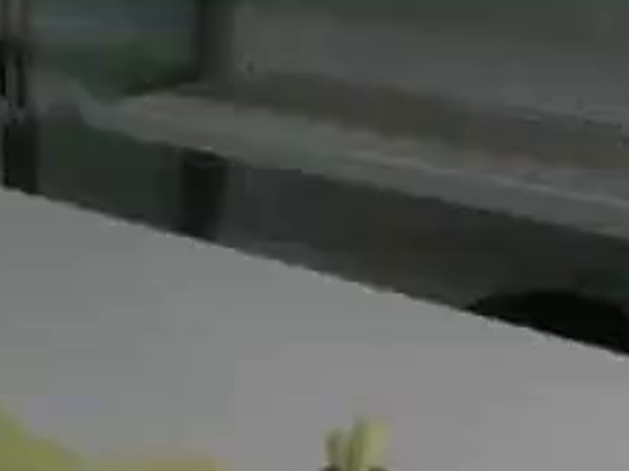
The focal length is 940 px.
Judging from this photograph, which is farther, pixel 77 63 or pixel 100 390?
pixel 77 63

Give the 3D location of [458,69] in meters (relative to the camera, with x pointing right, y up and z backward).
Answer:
(0.225, 0.257, -1.473)

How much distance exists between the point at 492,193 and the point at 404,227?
427 mm

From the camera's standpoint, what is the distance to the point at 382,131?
1.316 metres

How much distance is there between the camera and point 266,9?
1616 millimetres

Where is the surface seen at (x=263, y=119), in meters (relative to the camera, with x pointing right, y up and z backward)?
(-0.072, 0.164, -1.360)

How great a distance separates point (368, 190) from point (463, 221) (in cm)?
17.4

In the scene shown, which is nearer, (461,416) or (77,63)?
(461,416)

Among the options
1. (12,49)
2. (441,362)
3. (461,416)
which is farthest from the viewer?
(12,49)

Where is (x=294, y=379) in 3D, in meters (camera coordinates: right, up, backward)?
(-0.010, -0.077, -0.496)

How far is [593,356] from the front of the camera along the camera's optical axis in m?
0.537

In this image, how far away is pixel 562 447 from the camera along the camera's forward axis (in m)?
0.443

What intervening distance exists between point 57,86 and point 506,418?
1056mm

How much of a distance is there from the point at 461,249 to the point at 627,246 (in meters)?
0.260

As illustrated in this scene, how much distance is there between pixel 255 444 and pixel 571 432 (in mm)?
157

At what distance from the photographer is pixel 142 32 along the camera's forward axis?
1504 millimetres

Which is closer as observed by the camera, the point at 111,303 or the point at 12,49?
the point at 111,303

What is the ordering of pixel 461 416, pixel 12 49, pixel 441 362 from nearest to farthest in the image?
pixel 461 416 < pixel 441 362 < pixel 12 49

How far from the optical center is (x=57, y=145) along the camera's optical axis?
1.386 meters

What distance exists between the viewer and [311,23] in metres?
1.581

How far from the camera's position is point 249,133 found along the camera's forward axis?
1.292 m

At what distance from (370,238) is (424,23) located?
1.165 ft

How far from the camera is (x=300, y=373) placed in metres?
0.500
